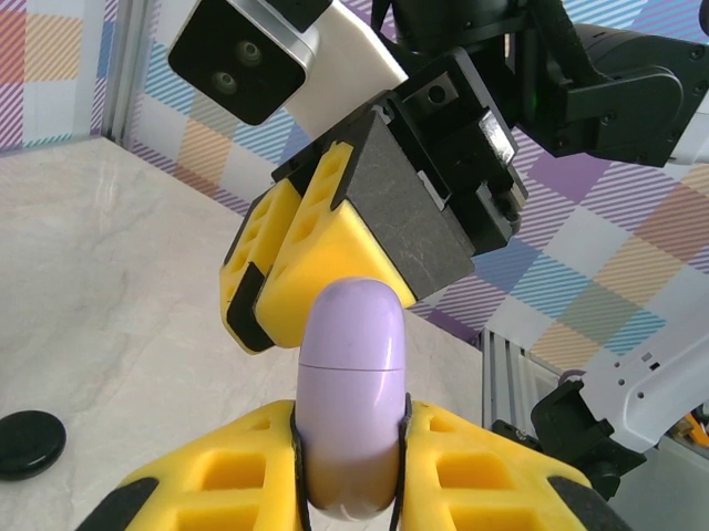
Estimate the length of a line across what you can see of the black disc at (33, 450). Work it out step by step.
Real size ≈ 4.6 cm
Endpoints: (33, 410), (33, 476)
Size in pixels = 476 - 410 = 66 px
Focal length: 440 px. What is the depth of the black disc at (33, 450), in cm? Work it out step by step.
Depth = focal length × real size / size in pixels = 440 × 4.6 / 66 = 30.7 cm
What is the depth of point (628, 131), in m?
0.198
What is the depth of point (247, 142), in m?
0.729
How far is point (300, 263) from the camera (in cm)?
11.1
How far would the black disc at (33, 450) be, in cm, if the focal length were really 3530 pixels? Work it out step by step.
Depth = focal length × real size / size in pixels = 3530 × 4.6 / 66 = 246.0 cm
